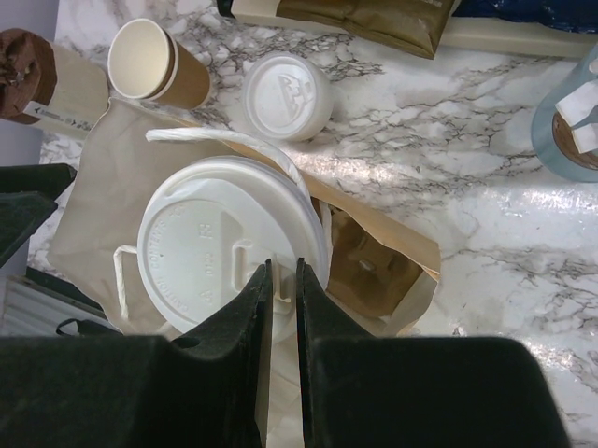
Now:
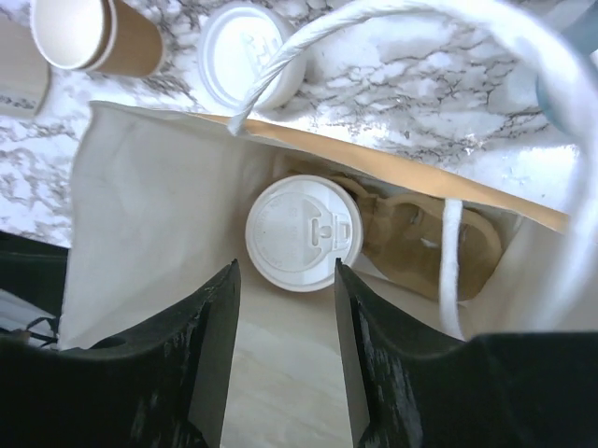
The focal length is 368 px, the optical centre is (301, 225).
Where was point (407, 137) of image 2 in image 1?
[418, 171]
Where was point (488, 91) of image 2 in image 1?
[489, 136]
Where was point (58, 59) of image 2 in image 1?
[126, 90]
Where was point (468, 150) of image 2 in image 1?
[471, 185]
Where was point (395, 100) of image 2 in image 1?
[409, 139]
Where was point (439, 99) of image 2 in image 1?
[447, 140]
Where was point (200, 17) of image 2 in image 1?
[244, 62]
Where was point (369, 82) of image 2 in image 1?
[387, 123]
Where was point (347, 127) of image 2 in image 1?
[365, 160]
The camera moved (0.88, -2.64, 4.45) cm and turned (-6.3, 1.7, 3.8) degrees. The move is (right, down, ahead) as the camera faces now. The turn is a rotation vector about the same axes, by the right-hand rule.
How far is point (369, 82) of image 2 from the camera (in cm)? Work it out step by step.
Same point in image 1: (387, 123)
Lens distortion: small
Without the rotation = (387, 123) rotated by (6.3, -1.7, -3.8) degrees = (370, 73)
Parallax in y = 73 - 82 = -9 px, too small to triangulate
Depth by eye ≈ 36.0 cm
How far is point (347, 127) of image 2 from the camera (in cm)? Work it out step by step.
Same point in image 1: (365, 160)
Lens distortion: small
Without the rotation = (365, 160) rotated by (6.3, -1.7, -3.8) degrees = (349, 114)
Parallax in y = 114 - 127 = -13 px
Pixels from centre = 114 - 225 = -111 px
Depth = (focal length × move down - pixels from centre × move ahead) / parallax = (368 × (-2.64) - (-111) × 4.45) / (-13) = (-971.52 - (-493.95)) / (-13) = -477.57 / (-13) = 36.7 cm
